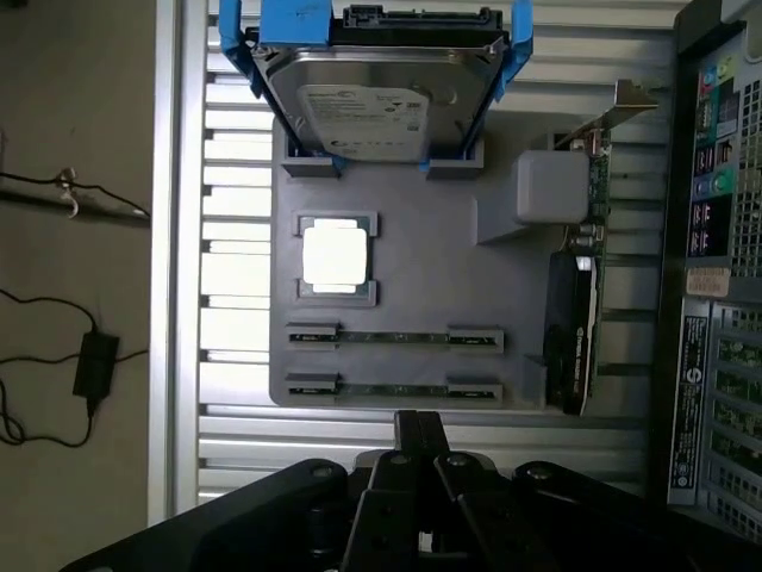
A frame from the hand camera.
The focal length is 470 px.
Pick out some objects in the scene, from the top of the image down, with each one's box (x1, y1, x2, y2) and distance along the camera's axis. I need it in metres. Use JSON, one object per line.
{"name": "silver hard drive", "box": [245, 6, 520, 162], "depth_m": 0.201}
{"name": "gray plastic tray", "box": [270, 113, 575, 410], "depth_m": 0.324}
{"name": "black graphics card", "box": [543, 251, 598, 415], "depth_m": 0.257}
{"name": "black power adapter", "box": [73, 330, 119, 418], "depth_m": 1.187}

